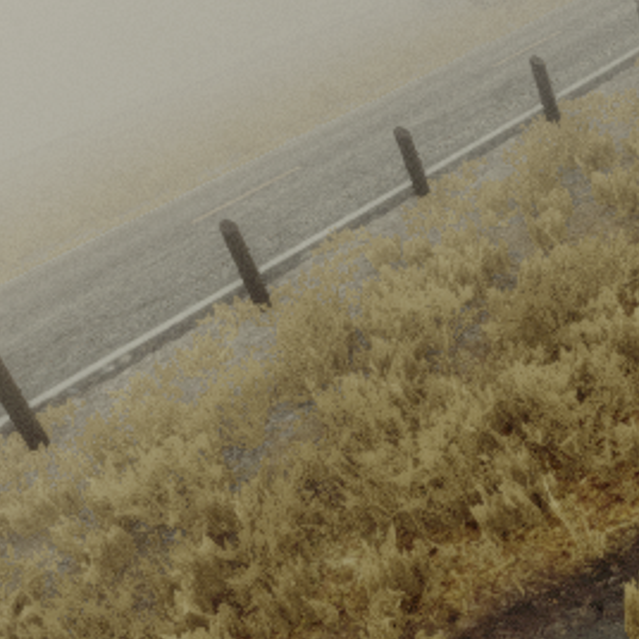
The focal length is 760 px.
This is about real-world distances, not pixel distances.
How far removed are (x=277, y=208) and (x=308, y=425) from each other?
236 inches

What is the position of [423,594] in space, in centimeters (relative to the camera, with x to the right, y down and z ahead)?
(55, 138, 402)

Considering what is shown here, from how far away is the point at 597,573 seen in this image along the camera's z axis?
12.6 feet

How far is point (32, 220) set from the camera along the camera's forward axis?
19.8 m

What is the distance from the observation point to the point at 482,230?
8011mm

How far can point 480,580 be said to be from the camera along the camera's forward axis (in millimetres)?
4099

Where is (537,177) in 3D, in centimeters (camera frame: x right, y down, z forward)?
(230, -151, 774)

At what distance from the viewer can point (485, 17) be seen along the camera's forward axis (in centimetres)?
2450

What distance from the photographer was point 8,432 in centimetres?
789

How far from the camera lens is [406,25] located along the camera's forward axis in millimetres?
33917

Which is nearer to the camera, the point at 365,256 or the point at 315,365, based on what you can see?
the point at 315,365

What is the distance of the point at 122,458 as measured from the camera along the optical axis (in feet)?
19.4

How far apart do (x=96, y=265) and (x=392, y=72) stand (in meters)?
13.8

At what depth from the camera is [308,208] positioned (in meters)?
10.7

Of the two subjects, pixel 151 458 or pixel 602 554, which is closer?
pixel 602 554

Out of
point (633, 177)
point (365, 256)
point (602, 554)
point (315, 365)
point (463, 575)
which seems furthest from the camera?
point (365, 256)

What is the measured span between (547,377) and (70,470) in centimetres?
416

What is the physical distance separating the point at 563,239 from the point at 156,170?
14.4 metres

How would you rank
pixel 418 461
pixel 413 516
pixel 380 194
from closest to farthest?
pixel 413 516 < pixel 418 461 < pixel 380 194

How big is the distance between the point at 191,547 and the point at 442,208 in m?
5.52

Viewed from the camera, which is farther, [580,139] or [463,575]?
[580,139]

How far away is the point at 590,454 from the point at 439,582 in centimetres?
112

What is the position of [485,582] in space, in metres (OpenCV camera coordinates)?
(0.88, 1.35, 4.07)
